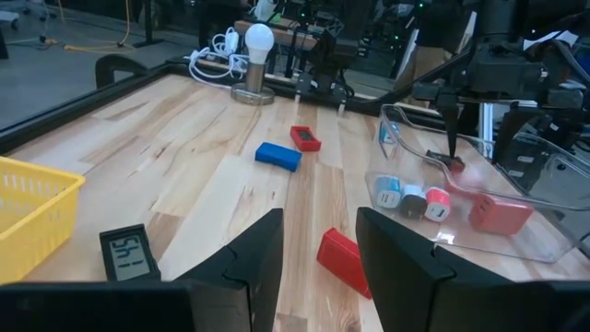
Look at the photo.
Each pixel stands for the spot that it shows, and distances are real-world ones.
distance pixel (462,122) and pixel (574,203)
Roughly is fine.
38 cm.

What's the spatial distance between pixel (337,124) and pixel (24,88)? Roughly is fine.
314 cm.

what is distance of pixel (337,124) to the camera
Roughly is fine.
64 cm.

closest to cam between pixel (24,88) and pixel (574,203)?
Pixel (574,203).

Would you say pixel (67,58) lies more than 500 cm from where the camera is? True or false?
False.

